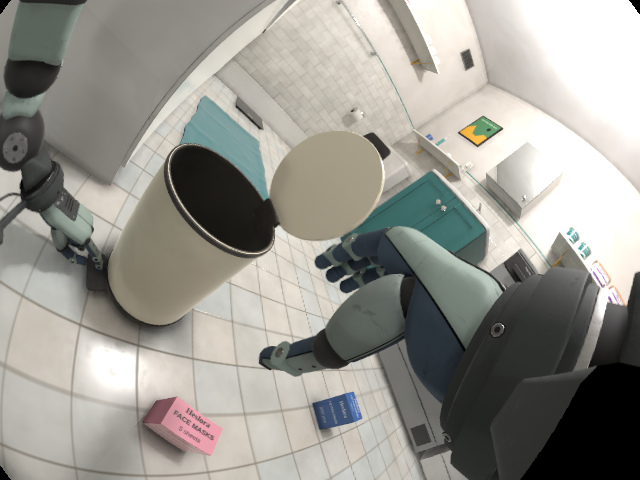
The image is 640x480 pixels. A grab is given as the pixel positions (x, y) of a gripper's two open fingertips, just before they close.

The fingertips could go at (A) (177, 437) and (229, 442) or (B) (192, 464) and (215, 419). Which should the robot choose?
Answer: B

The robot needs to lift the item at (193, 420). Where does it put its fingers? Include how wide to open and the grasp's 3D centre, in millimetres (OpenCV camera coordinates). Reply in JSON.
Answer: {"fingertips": [[184, 459], [187, 397]], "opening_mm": 89, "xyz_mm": [-172, 240, 198]}

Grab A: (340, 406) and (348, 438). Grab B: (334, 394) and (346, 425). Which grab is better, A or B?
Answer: B

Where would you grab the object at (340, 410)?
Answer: [[337, 394], [345, 426]]

